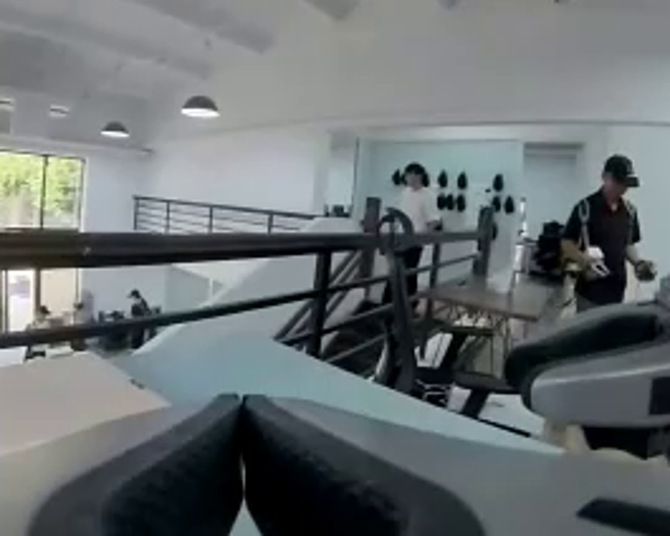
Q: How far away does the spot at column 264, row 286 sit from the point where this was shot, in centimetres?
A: 327.0 centimetres, roughly.
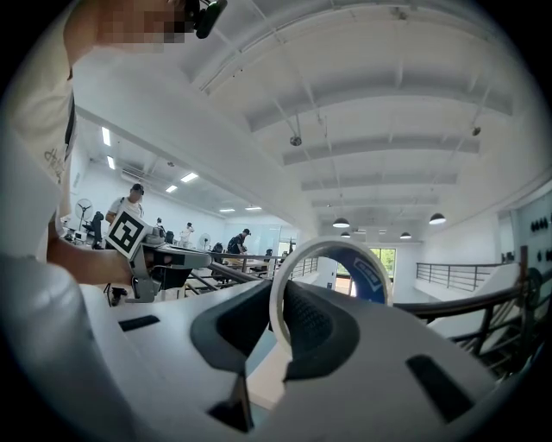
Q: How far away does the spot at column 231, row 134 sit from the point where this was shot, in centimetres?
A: 218.4 centimetres, roughly.
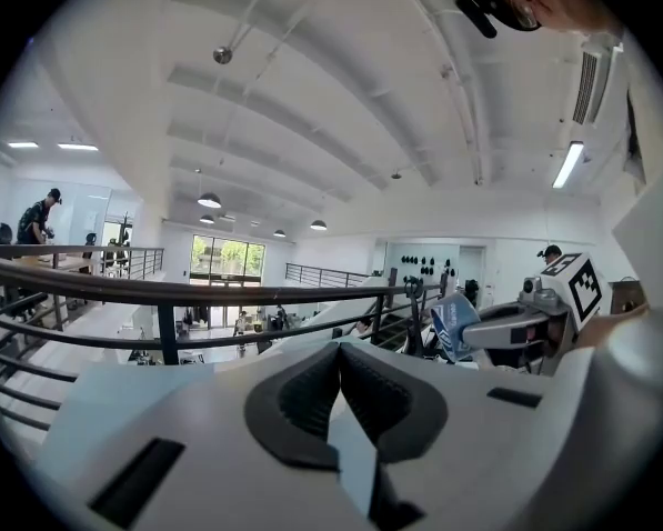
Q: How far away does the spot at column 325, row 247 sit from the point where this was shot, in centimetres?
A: 633.1 centimetres, roughly.
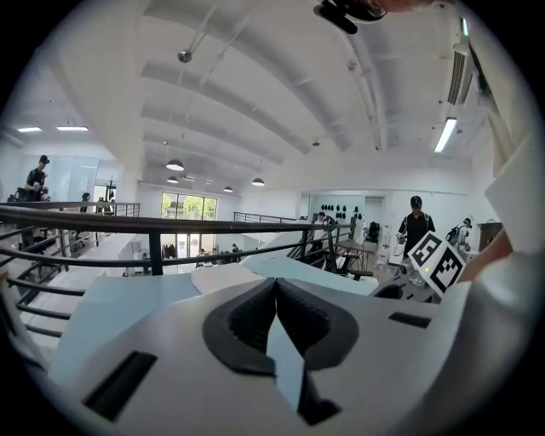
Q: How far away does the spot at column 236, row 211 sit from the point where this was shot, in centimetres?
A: 692.1 centimetres, roughly.
